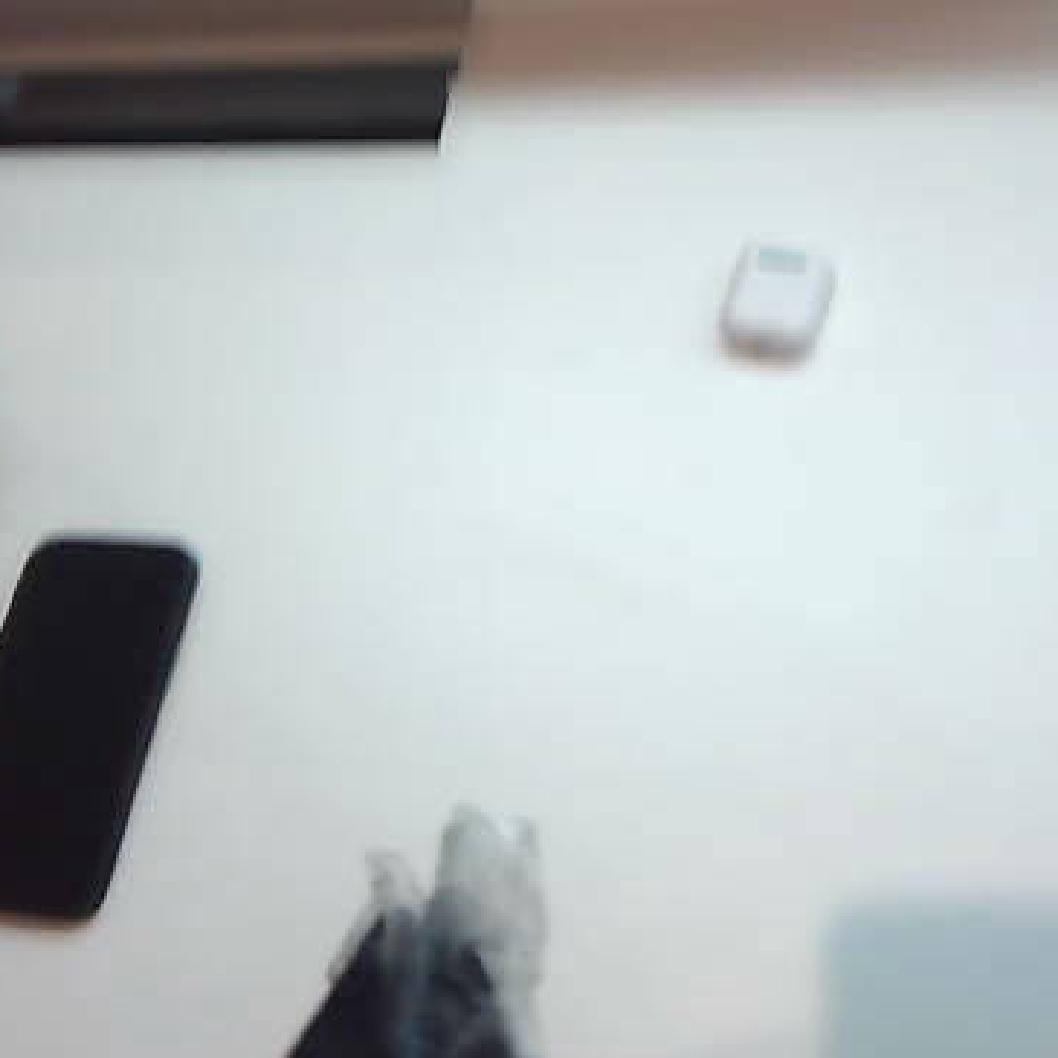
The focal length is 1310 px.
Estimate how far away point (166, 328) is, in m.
0.666
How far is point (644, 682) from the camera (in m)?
0.519
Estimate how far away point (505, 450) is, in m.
0.588
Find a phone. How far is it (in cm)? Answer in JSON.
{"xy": [53, 743], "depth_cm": 54.5}
